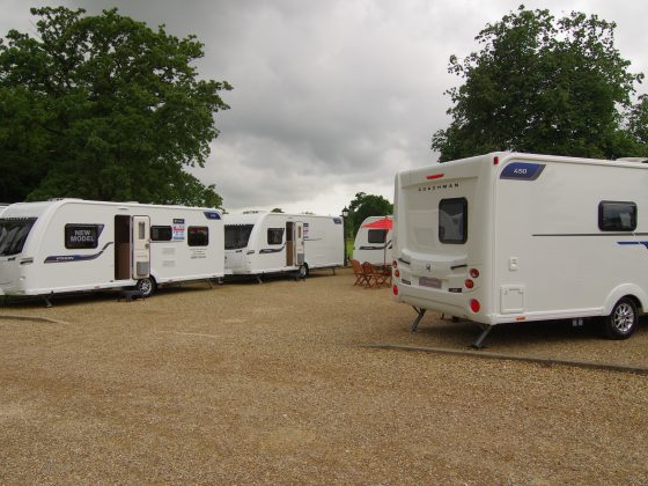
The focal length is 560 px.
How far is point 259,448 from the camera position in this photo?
421 centimetres

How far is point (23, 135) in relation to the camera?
20503 mm

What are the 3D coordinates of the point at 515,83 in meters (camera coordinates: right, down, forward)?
(6.88, -5.72, 20.12)

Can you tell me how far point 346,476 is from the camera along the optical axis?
3739 millimetres

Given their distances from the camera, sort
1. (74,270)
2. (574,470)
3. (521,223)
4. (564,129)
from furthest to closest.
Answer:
(564,129) > (74,270) > (521,223) > (574,470)

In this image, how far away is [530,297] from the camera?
739cm

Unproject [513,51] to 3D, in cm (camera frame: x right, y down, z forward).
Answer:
(693, -701, 2050)

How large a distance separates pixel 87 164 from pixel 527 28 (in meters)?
17.0

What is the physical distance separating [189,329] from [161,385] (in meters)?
3.80

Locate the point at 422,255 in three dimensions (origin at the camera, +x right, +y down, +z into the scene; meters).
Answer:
(1.46, 0.18, 8.27)

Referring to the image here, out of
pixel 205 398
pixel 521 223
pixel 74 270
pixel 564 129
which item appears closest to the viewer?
pixel 205 398

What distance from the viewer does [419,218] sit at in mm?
8379

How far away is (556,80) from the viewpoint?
1995cm

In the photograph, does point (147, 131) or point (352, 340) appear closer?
point (352, 340)

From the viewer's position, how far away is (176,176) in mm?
23356

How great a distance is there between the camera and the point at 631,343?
807 cm

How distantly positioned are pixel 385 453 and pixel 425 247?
4533 millimetres

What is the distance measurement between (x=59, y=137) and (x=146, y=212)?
32.3 ft

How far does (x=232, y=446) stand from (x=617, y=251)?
20.7 feet

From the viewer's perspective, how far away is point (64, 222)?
493 inches

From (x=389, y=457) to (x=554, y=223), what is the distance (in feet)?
15.6

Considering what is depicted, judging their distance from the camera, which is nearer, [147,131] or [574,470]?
[574,470]

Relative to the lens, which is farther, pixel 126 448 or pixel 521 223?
pixel 521 223
